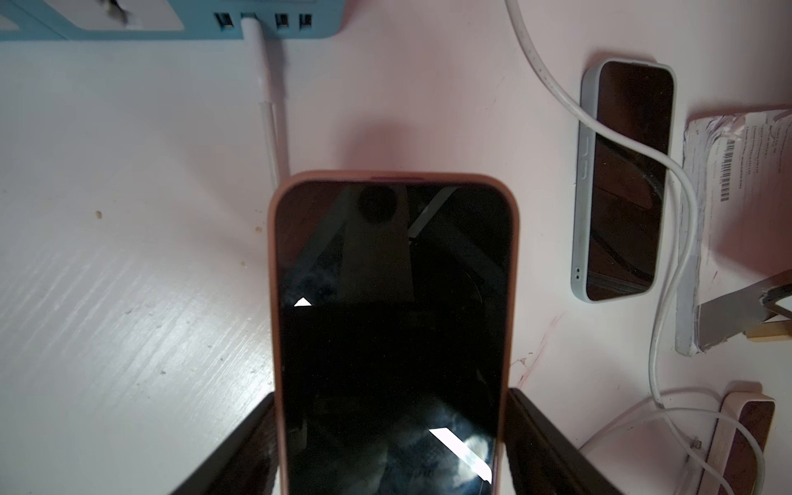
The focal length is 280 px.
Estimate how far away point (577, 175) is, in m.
0.189
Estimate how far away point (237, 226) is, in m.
0.129
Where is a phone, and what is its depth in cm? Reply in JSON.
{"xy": [394, 250], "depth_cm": 8.1}
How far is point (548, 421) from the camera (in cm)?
7.7
